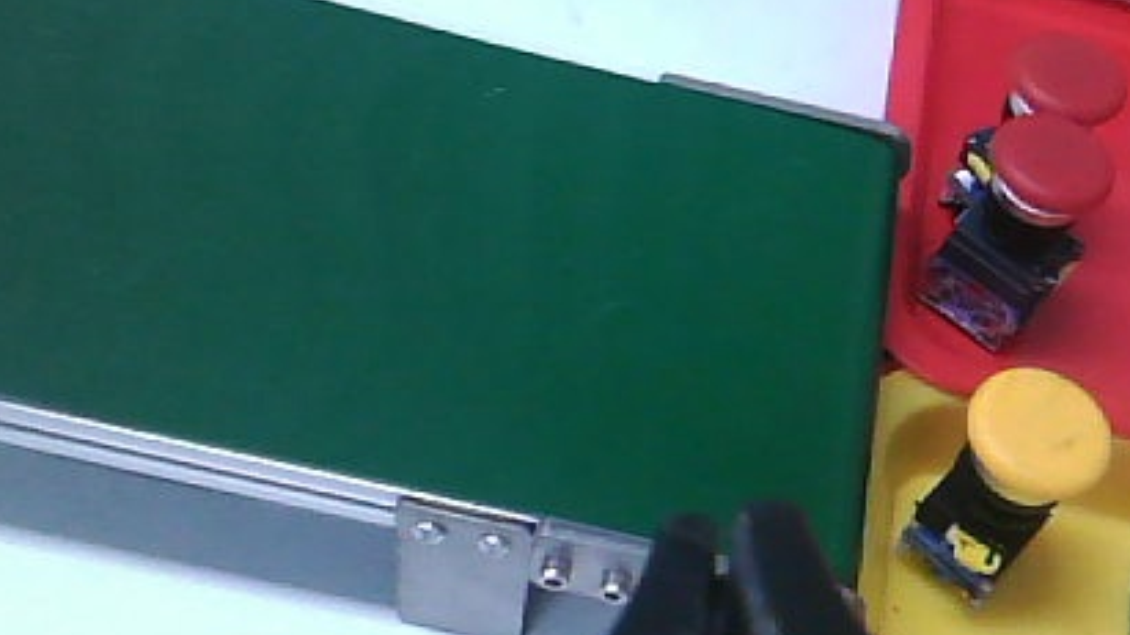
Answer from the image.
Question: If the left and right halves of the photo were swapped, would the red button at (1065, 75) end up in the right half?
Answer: No.

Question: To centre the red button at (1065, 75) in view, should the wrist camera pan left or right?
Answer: Right.

